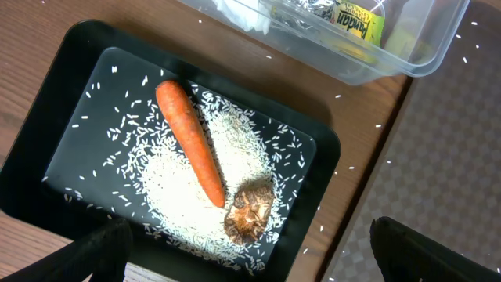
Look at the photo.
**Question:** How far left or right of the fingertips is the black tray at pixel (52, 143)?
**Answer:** 7.8 inches left

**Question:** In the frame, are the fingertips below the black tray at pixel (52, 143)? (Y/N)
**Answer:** Y

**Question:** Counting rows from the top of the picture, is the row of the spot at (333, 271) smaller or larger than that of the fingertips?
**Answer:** larger

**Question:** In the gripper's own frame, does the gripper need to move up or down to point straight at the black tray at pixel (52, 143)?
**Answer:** down

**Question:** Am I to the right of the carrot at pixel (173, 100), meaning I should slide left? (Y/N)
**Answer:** Y

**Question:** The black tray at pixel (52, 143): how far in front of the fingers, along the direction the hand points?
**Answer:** 6.0 inches

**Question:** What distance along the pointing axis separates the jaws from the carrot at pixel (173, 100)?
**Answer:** 6.3 inches

